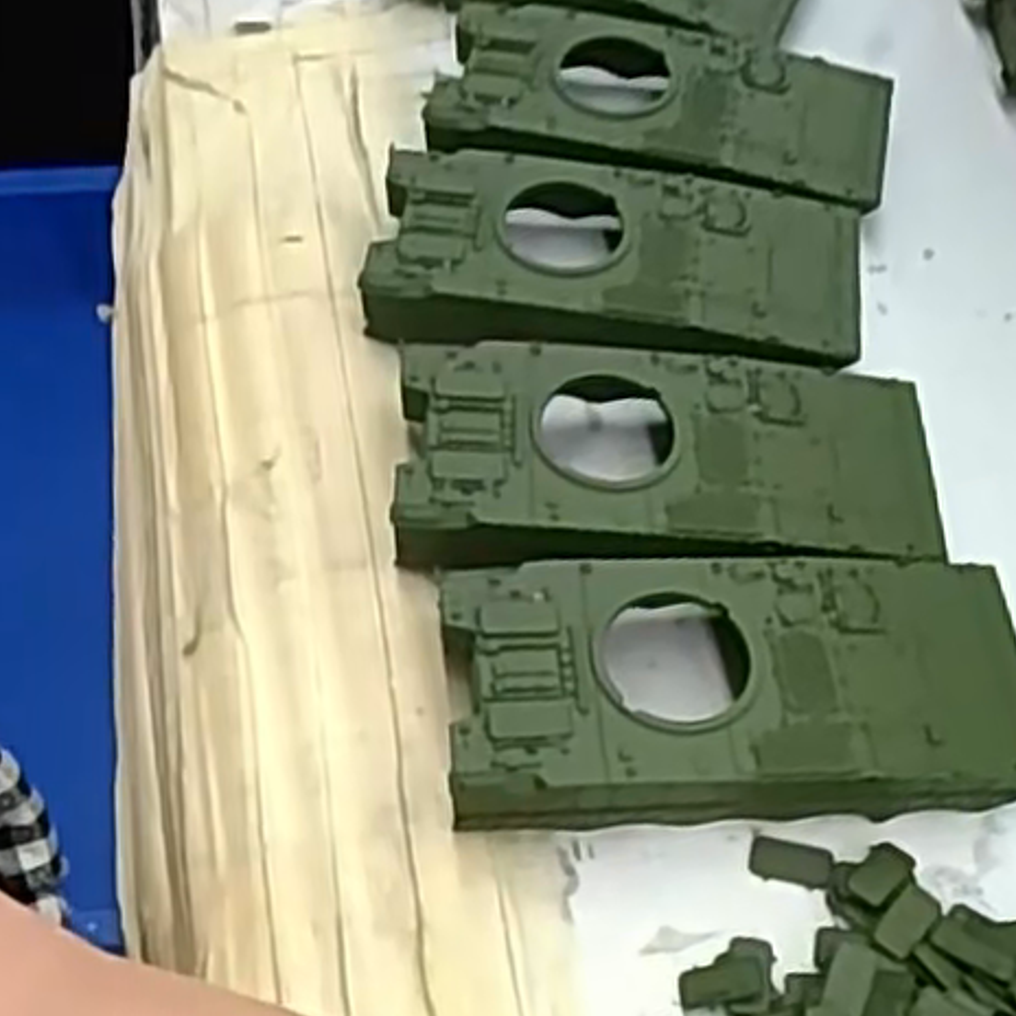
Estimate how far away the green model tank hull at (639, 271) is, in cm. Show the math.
Endpoints: (369, 245), (860, 271)
Physical span ≈ 10.6 cm
Span in pixels = √((860 − 369)² + (271 − 245)²) = 492 px
Focal length ≈ 1460 px
Distance from the camera = focal length × physical span / span in pixels = 1460 × 10.6 / 492 = 31.5 cm
